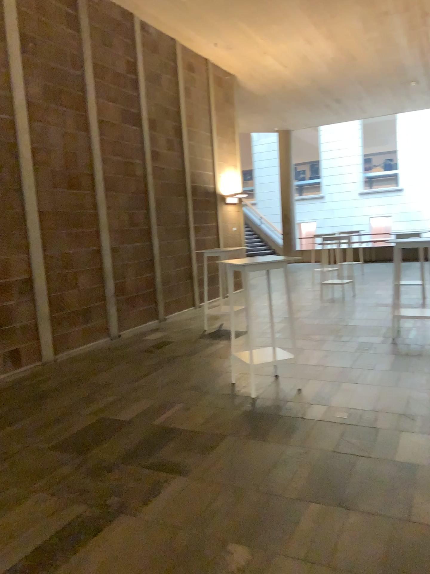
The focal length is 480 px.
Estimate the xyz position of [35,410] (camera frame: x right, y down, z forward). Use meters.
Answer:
(-1.55, 1.07, 4.09)

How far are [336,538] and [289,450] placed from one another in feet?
2.91

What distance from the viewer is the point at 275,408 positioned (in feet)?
12.5

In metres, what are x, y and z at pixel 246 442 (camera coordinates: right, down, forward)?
(0.21, 1.08, 3.28)

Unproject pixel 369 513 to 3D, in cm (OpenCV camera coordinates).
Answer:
(77, 115, 239)

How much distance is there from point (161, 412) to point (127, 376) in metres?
1.10

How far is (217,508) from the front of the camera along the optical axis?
8.23ft

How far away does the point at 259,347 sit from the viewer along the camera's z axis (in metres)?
4.62

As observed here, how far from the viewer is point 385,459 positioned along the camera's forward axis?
2914mm

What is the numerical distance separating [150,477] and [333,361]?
2.51m

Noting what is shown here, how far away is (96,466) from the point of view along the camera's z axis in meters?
3.06

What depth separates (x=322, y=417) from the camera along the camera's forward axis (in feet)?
11.8

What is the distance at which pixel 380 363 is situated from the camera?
4648 mm

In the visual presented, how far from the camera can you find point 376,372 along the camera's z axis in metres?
4.44

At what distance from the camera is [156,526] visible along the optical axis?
240 cm

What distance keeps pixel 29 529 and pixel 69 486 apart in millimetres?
407
